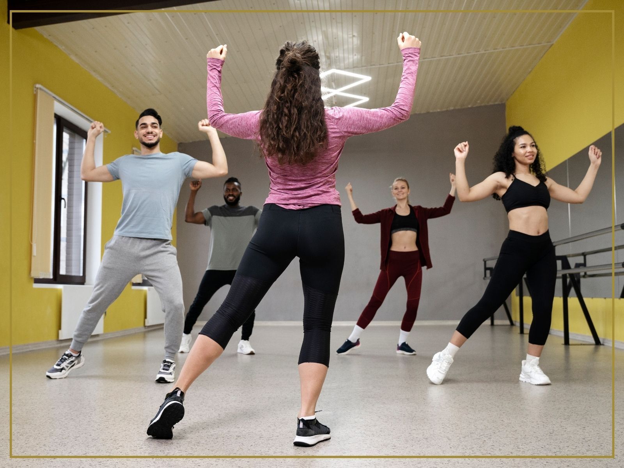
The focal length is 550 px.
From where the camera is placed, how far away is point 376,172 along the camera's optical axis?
8438 millimetres

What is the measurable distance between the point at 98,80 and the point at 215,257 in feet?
9.87

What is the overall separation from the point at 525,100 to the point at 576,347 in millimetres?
3868

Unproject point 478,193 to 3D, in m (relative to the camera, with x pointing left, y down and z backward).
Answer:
(-0.77, -0.19, -2.53)

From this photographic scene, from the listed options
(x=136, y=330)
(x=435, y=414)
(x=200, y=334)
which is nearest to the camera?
(x=200, y=334)

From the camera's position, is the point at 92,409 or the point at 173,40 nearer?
the point at 92,409

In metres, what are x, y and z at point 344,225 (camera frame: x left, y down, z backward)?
(-0.49, -0.13, -8.23)

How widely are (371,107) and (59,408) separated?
5.51m

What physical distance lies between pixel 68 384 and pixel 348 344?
1927 millimetres

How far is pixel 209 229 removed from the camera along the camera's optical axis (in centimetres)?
856

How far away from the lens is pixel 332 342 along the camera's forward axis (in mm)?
5027

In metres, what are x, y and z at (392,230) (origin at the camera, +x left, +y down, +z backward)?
(-0.58, -0.02, -3.92)

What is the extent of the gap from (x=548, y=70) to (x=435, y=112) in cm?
239

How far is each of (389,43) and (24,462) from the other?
511 centimetres

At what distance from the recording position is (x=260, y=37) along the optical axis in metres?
5.13

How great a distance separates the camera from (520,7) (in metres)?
5.15

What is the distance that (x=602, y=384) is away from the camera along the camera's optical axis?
2529 millimetres

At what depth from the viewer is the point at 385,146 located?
27.8 ft

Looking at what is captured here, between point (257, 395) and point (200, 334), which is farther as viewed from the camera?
point (257, 395)

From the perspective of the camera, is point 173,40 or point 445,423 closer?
point 445,423

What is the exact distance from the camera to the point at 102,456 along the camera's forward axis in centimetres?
134

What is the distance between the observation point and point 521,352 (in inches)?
154

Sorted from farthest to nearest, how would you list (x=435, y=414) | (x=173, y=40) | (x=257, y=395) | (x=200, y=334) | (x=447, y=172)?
1. (x=447, y=172)
2. (x=173, y=40)
3. (x=257, y=395)
4. (x=435, y=414)
5. (x=200, y=334)
